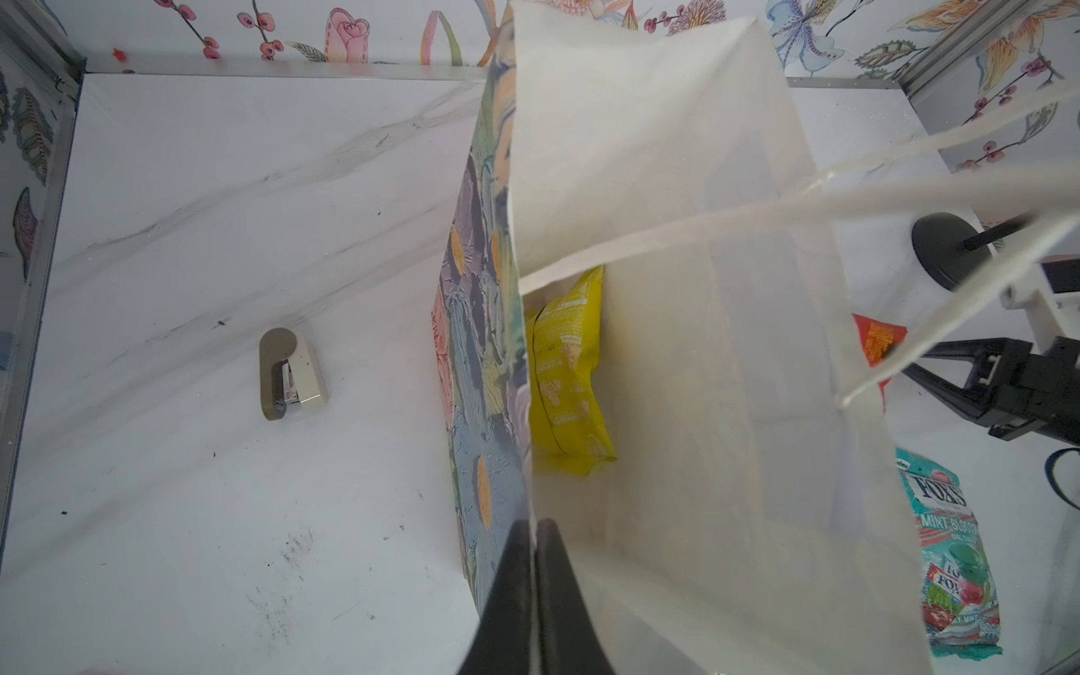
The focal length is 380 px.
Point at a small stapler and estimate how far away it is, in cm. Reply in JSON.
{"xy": [290, 378], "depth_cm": 30.0}
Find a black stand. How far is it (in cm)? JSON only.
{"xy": [950, 244], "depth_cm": 51.7}
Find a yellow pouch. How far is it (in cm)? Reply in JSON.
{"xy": [571, 444], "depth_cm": 27.6}
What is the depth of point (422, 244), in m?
0.379
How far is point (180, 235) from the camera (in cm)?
33.7
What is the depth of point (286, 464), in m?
0.299
